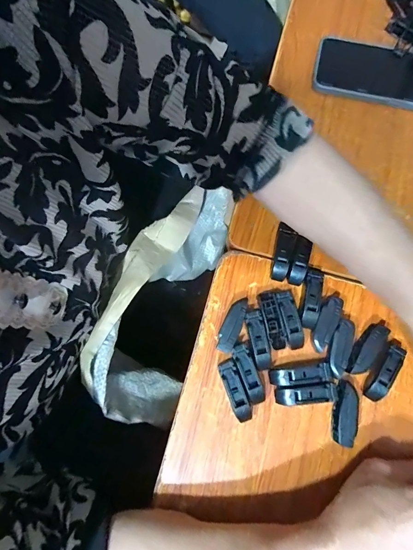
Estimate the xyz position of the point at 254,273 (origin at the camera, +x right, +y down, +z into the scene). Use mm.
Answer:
(49, -1, 331)

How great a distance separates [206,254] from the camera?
522 mm

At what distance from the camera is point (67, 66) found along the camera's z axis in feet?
0.564

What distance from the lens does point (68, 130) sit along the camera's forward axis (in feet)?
0.673

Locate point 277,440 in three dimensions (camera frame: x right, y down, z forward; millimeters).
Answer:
(65, 152, 299)

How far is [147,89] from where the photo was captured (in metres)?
0.195

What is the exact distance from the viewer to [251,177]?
26.5 cm

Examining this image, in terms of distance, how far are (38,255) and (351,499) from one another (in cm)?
29.4

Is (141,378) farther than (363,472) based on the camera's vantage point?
Yes

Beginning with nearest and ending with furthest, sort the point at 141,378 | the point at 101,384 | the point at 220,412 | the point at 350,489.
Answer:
1. the point at 350,489
2. the point at 220,412
3. the point at 101,384
4. the point at 141,378

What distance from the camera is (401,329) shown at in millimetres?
320

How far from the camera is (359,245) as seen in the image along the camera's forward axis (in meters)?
0.262

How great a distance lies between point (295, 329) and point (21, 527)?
26.1cm

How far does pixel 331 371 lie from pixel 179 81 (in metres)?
0.266

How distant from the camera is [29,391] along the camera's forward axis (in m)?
0.261

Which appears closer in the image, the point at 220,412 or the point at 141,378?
the point at 220,412

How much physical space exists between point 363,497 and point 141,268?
0.283m

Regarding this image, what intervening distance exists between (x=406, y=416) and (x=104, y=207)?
0.342 metres

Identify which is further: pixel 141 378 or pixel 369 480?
pixel 141 378

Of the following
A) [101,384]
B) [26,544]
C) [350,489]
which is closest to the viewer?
[26,544]

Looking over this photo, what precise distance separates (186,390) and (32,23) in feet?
0.930

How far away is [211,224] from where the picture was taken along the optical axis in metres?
0.486

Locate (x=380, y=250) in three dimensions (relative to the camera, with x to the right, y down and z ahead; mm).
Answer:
(136, -19, 255)
